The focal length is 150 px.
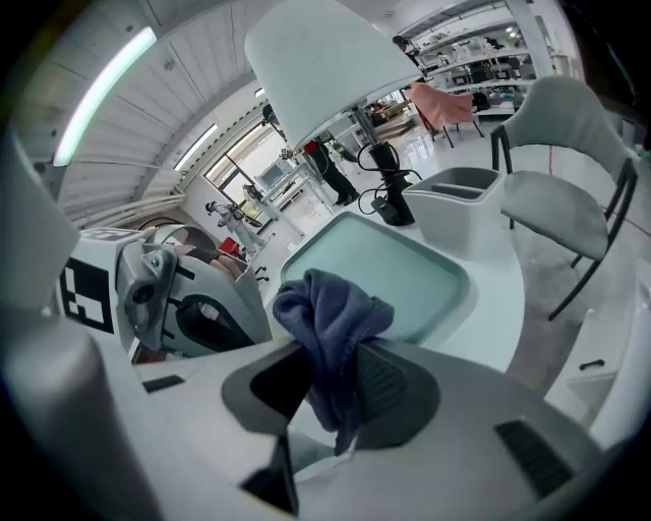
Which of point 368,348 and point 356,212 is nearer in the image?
point 368,348

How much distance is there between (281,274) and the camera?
15.30 inches

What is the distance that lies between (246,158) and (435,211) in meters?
5.058

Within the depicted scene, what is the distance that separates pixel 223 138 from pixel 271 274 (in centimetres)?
406.8

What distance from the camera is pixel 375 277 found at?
0.218 metres

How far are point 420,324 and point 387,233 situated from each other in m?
0.162

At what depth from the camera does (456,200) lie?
0.108 metres

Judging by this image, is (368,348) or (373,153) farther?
(373,153)

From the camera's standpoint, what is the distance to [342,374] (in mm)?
86

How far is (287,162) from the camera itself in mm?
1852

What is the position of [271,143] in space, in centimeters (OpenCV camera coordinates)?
(-166.7, -325.0, 359.9)

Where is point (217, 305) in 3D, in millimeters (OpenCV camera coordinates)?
(-87, 36, 100)

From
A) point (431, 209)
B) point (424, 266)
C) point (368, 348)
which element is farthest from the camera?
point (424, 266)

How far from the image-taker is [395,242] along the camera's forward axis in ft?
0.774

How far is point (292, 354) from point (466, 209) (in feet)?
0.559

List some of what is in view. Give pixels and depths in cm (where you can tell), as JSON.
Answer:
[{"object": "white bin", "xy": [459, 209], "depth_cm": 11.1}, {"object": "round white table", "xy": [489, 296]}, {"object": "grey chair", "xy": [570, 193]}]

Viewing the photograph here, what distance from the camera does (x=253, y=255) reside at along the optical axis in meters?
3.188

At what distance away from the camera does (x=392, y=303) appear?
7.01 inches
